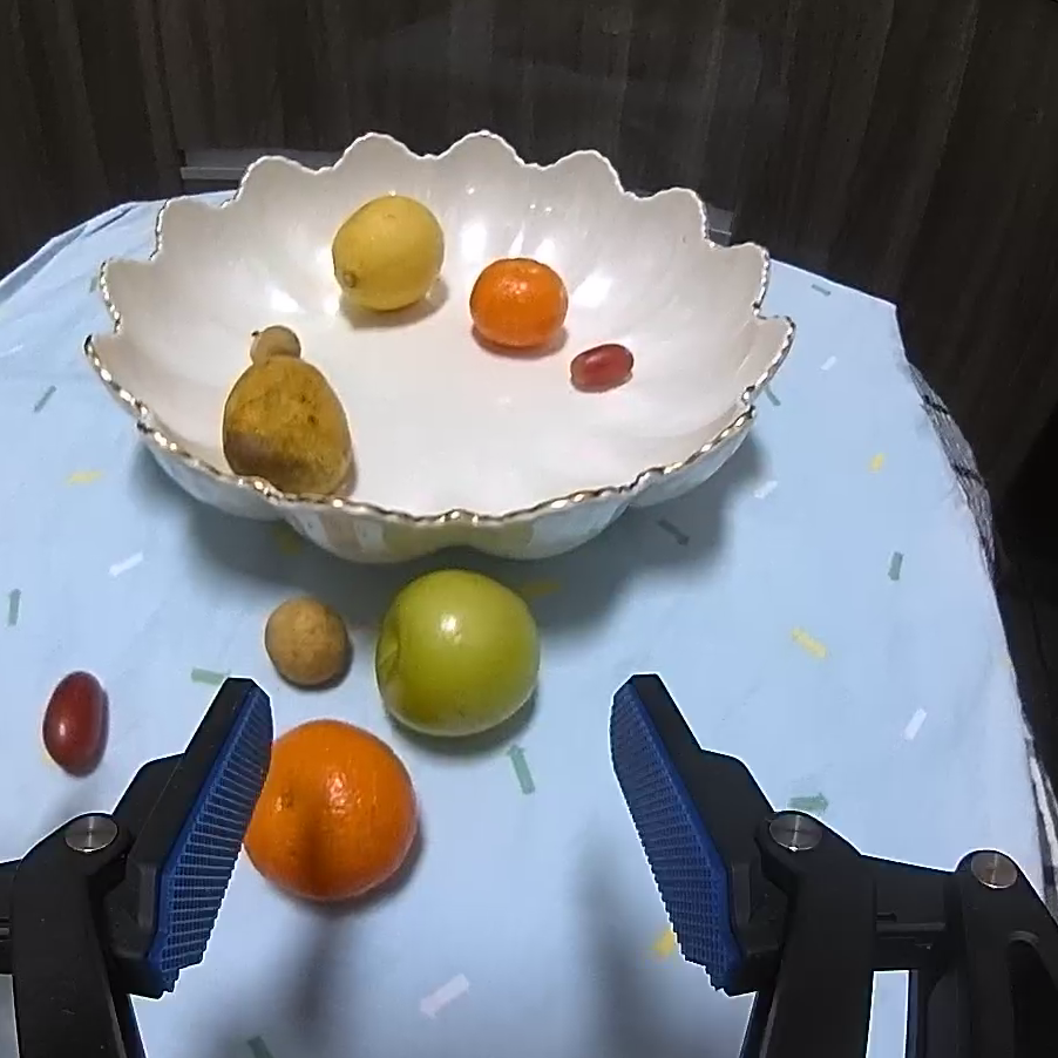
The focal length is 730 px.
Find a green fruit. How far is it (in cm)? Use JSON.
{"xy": [459, 643], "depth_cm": 18.7}
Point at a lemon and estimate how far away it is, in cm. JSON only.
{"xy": [386, 251], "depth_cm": 31.9}
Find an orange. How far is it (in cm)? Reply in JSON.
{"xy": [334, 818], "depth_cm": 15.7}
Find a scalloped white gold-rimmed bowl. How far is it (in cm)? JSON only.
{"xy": [477, 447], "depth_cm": 29.0}
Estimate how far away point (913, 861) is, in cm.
16.6
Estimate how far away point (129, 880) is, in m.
0.070
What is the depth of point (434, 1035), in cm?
14.7
